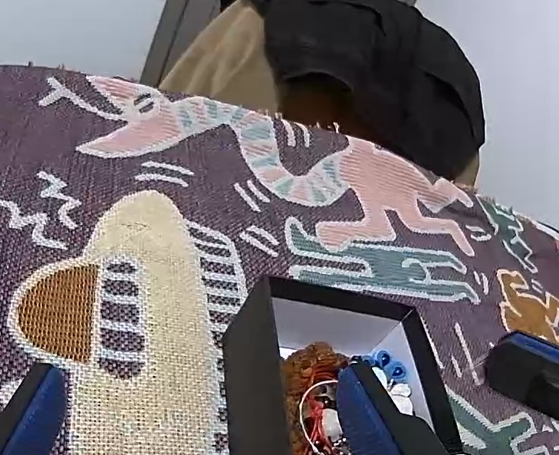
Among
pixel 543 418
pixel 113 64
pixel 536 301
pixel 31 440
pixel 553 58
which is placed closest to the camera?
pixel 31 440

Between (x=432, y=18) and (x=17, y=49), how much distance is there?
1533mm

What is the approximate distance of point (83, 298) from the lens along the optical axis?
0.795 ft

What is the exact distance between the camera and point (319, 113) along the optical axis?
700 mm

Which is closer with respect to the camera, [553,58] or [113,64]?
[553,58]

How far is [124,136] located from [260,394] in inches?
9.98

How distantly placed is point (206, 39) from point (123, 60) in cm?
108.5

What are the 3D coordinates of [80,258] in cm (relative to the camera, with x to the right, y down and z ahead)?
(-11.7, 1.8, 26.1)

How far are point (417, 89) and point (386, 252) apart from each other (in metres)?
0.403

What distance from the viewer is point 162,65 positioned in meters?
1.625

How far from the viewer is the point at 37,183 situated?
286 millimetres

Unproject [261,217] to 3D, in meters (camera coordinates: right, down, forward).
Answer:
(-0.014, -0.008, 0.374)

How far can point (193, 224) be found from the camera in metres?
0.332

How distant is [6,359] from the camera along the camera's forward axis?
19.3 cm

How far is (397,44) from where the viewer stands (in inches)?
27.57

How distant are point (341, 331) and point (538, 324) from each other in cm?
33.2

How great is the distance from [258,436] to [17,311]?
5.40 inches

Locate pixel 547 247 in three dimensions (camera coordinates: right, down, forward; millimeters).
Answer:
(414, 26, 639)

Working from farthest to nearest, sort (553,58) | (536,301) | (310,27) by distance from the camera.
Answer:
(553,58) → (310,27) → (536,301)

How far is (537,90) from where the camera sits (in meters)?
1.177

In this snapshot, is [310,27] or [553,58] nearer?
[310,27]

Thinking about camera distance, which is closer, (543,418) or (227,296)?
(227,296)

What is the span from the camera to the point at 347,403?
0.112 m
